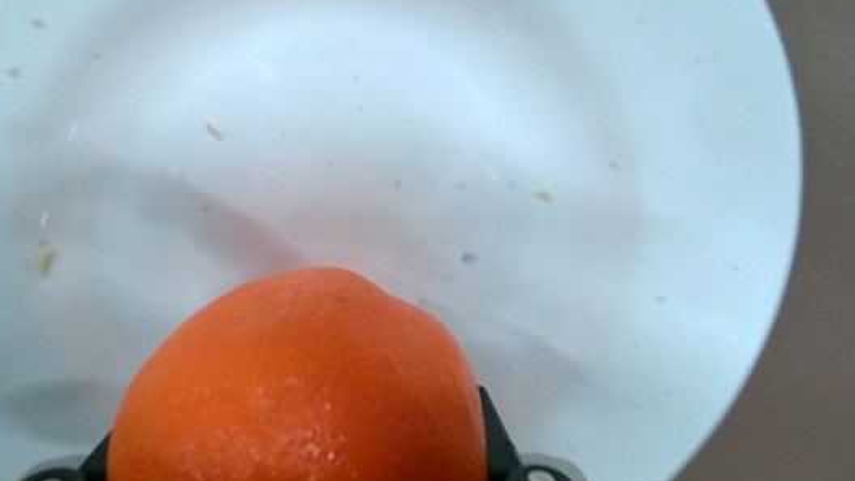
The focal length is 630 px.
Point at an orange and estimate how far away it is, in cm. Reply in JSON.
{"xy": [305, 421], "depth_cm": 10.0}
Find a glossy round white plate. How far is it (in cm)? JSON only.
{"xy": [208, 36], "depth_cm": 14.6}
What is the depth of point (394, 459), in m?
0.100
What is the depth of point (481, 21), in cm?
14.8
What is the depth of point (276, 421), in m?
0.101
